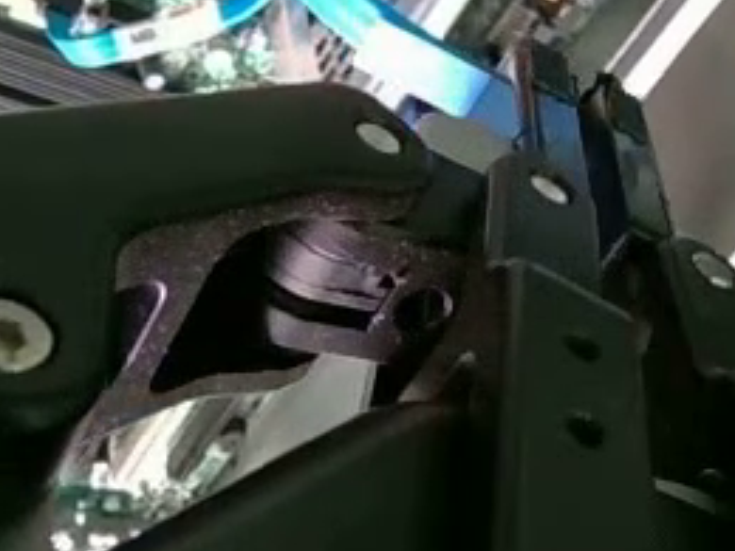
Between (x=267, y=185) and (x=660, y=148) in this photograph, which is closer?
(x=267, y=185)

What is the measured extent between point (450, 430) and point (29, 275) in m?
0.034

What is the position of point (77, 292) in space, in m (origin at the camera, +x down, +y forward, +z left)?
(0.001, 0.079, 0.019)

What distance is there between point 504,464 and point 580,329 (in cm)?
2.1

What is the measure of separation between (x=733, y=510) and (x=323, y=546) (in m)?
0.038

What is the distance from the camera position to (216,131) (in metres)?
0.102

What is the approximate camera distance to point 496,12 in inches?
7.80

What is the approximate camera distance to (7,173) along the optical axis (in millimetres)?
86

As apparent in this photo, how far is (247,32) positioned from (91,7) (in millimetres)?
45

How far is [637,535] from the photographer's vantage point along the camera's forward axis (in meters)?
0.077

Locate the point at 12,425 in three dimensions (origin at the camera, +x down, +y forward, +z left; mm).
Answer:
(9, 70, 21)

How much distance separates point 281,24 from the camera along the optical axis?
0.892 ft

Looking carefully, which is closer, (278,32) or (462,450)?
(462,450)

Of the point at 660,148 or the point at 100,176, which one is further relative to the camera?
the point at 660,148

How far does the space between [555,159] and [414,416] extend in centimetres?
5.3

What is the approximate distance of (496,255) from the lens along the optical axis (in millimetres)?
105

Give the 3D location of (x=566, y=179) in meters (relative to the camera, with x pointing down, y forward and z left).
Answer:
(-0.011, 0.123, -0.022)

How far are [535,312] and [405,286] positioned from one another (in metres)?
0.023

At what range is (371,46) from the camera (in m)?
0.154

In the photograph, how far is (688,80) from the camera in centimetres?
28.9

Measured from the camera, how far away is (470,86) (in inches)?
6.13
